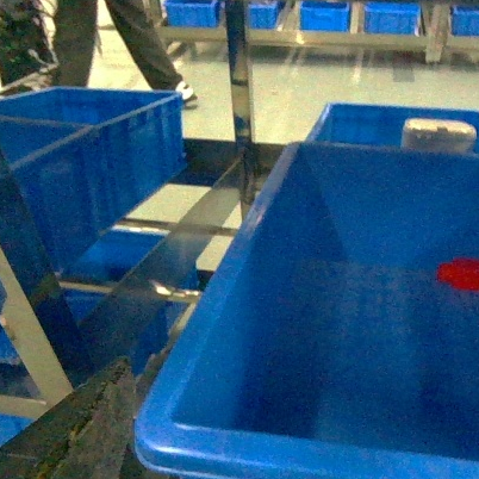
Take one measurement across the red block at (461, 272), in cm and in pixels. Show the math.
Physical span: about 4.5 cm
Edges: (461, 257), (461, 290)
Span in pixels = 290 - 257 = 33 px
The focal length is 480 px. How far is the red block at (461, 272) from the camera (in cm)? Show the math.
Depth = focal length * physical span / span in pixels = 480 * 4.5 / 33 = 65.5 cm
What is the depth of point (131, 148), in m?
0.85
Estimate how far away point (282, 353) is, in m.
0.53
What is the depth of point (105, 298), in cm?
51.7
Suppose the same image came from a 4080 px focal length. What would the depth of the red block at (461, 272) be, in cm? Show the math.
Depth = focal length * physical span / span in pixels = 4080 * 4.5 / 33 = 556.4 cm
